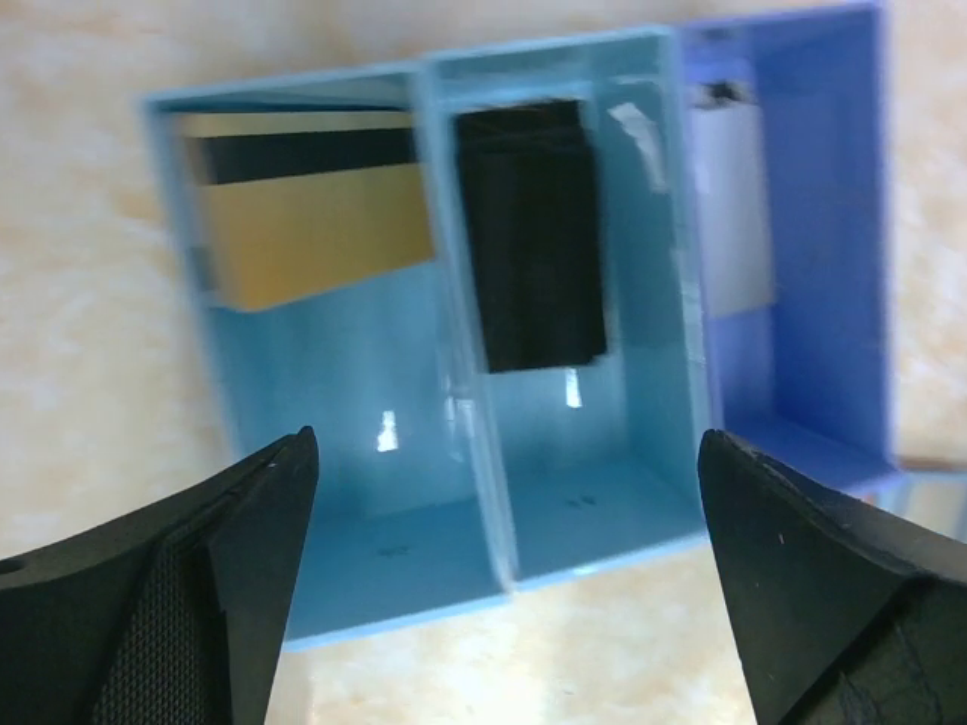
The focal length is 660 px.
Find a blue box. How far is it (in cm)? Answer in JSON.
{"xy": [550, 499], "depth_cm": 26.3}
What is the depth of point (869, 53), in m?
0.209
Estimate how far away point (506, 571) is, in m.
0.211
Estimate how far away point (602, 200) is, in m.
0.259
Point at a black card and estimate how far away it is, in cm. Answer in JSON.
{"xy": [535, 242], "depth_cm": 25.5}
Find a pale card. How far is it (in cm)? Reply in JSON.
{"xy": [735, 212], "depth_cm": 28.2}
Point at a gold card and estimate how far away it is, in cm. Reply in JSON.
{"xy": [308, 227], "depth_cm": 20.3}
